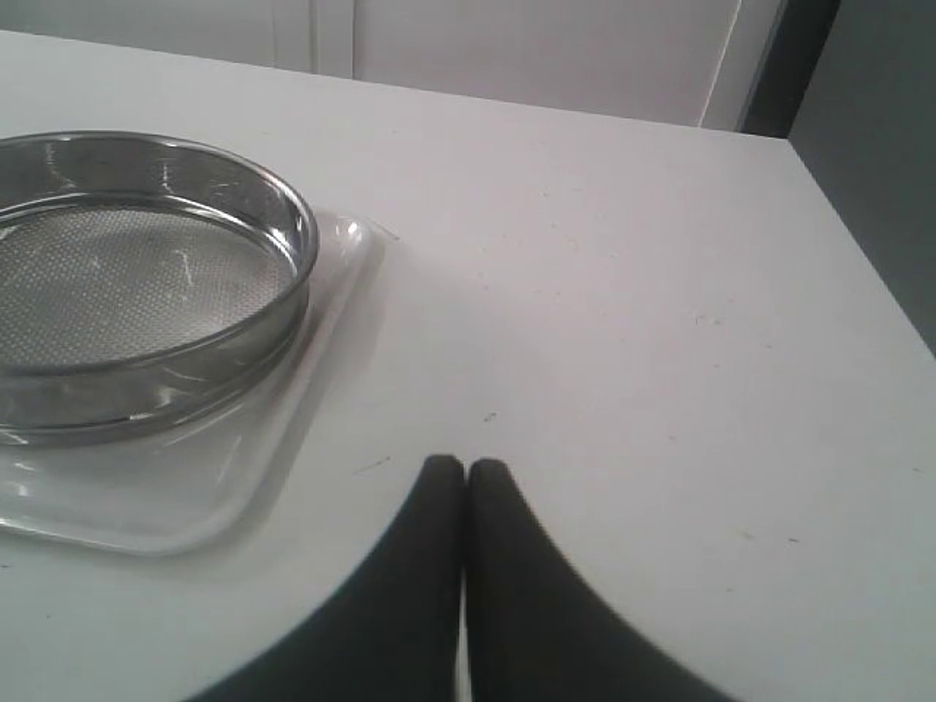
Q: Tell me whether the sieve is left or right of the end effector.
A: It's left for the sieve.
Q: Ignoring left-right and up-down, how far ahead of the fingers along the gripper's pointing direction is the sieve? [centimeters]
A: 29.6 cm from the fingertips.
